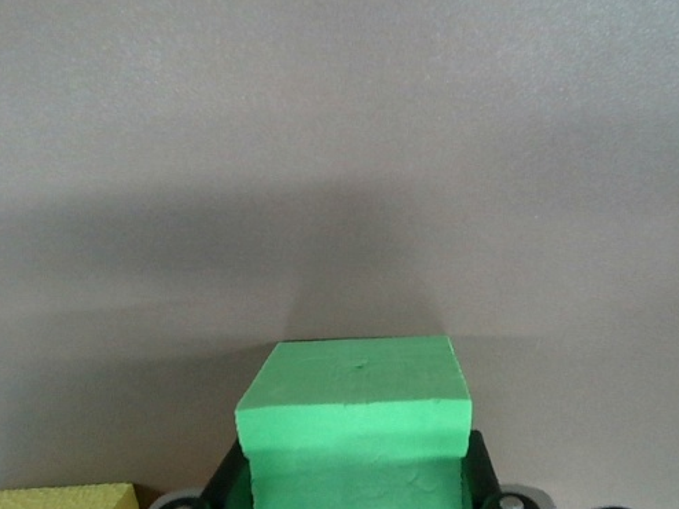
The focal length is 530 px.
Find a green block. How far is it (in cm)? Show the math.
Position in the image: (353, 427)
Opposite edges: (250, 462), (459, 462)
Span in the image = 459 - 250 = 209 px
Physical span ≈ 5.3 cm
Distance = focal length × physical span / span in the image = 530 × 5.3 / 209 = 13.4 cm
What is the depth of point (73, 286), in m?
0.191
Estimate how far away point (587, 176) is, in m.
0.174
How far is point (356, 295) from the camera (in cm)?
18.7
